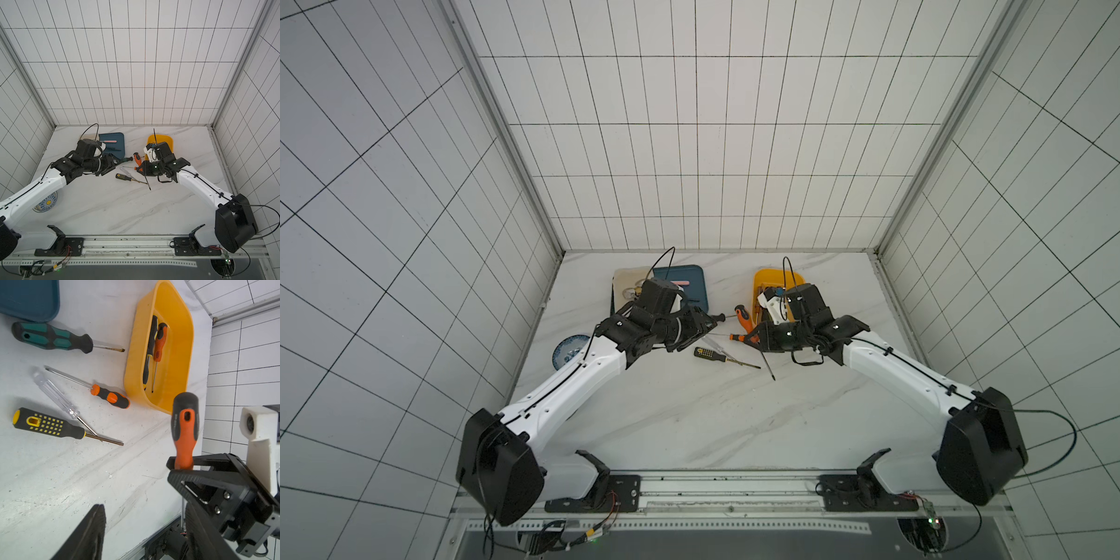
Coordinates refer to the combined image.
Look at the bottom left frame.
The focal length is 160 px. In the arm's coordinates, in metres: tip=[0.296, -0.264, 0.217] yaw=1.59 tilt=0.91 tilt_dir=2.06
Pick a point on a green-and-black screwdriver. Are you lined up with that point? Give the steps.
Green-and-black screwdriver: pixel (52, 338)
Going straight down, the gripper lands at: (36, 448)
Offset right in the picture ≈ 0.018 m
Offset up in the picture ≈ 0.139 m
Picture right, in the arm's axes = (cos(yaw), sin(yaw)) = (cos(1.59), sin(1.59)) = (-0.019, 1.000)
Picture up, in the arm's axes = (-sin(yaw), cos(yaw)) = (-1.000, -0.019)
Move = offset right × picture right + offset up × picture up = 0.018 × (-0.019, 1.000) + 0.139 × (-1.000, -0.019) = (-0.139, 0.015) m
Goal = tip + move = (0.296, -0.264) + (-0.139, 0.015) = (0.157, -0.249) m
Length of the move = √((-0.139)² + 0.015²) = 0.140 m
Lined up (within 0.02 m)? 0.140 ≥ 0.02, so no
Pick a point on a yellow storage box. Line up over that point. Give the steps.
Yellow storage box: pixel (135, 341)
Going straight down, the gripper lands at: (36, 448)
Offset right in the picture ≈ 0.164 m
Offset up in the picture ≈ 0.171 m
Picture right, in the arm's axes = (cos(yaw), sin(yaw)) = (cos(1.59), sin(1.59)) = (-0.019, 1.000)
Picture up, in the arm's axes = (-sin(yaw), cos(yaw)) = (-1.000, -0.019)
Move = offset right × picture right + offset up × picture up = 0.164 × (-0.019, 1.000) + 0.171 × (-1.000, -0.019) = (-0.174, 0.161) m
Goal = tip + move = (0.296, -0.264) + (-0.174, 0.161) = (0.122, -0.103) m
Length of the move = √((-0.174)² + 0.161²) = 0.237 m
Lined up before moving (within 0.02 m)? 0.237 ≥ 0.02, so no
